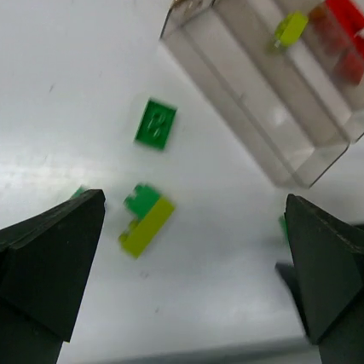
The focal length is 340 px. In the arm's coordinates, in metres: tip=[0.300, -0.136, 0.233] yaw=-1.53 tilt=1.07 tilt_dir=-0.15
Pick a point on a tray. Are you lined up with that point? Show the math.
Tray: pixel (240, 82)
Spot straight below the gripper: (136, 207)
Gap right in the picture ~ 0.118 m
Gap up in the picture ~ 0.149 m
Picture right, in the arm's axes = (cos(yaw), sin(yaw)) = (cos(-1.53), sin(-1.53)) = (0.041, -0.999)
Picture up, in the arm's axes = (-sin(yaw), cos(yaw)) = (0.999, 0.041)
Move = gap right * picture right + gap up * picture up = 0.118 * (0.041, -0.999) + 0.149 * (0.999, 0.041) = (0.154, -0.112) m
Goal = tip + move = (0.300, -0.136) + (0.154, -0.112) = (0.454, -0.248) m
Distance to move = sqrt(0.154**2 + (-0.112)**2) = 0.190 m
Lined up (within 0.02 m)? 0.190 >= 0.02, so no
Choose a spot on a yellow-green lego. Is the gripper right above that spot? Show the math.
Yellow-green lego: pixel (290, 29)
Spot straight below the gripper: (136, 207)
Gap right in the picture ~ 0.164 m
Gap up in the picture ~ 0.207 m
Picture right, in the arm's axes = (cos(yaw), sin(yaw)) = (cos(-1.53), sin(-1.53)) = (0.041, -0.999)
Picture up, in the arm's axes = (-sin(yaw), cos(yaw)) = (0.999, 0.041)
Move = gap right * picture right + gap up * picture up = 0.164 * (0.041, -0.999) + 0.207 * (0.999, 0.041) = (0.214, -0.155) m
Goal = tip + move = (0.300, -0.136) + (0.214, -0.155) = (0.514, -0.291) m
Distance to move = sqrt(0.214**2 + (-0.155)**2) = 0.264 m
Lined up (within 0.02 m)? 0.264 >= 0.02, so no
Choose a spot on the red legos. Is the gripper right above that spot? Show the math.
Red legos: pixel (344, 30)
Spot straight below the gripper: (136, 207)
Gap right in the picture ~ 0.242 m
Gap up in the picture ~ 0.221 m
Picture right, in the arm's axes = (cos(yaw), sin(yaw)) = (cos(-1.53), sin(-1.53)) = (0.041, -0.999)
Picture up, in the arm's axes = (-sin(yaw), cos(yaw)) = (0.999, 0.041)
Move = gap right * picture right + gap up * picture up = 0.242 * (0.041, -0.999) + 0.221 * (0.999, 0.041) = (0.231, -0.233) m
Goal = tip + move = (0.300, -0.136) + (0.231, -0.233) = (0.531, -0.369) m
Distance to move = sqrt(0.231**2 + (-0.233)**2) = 0.328 m
Lined up (within 0.02 m)? 0.328 >= 0.02, so no
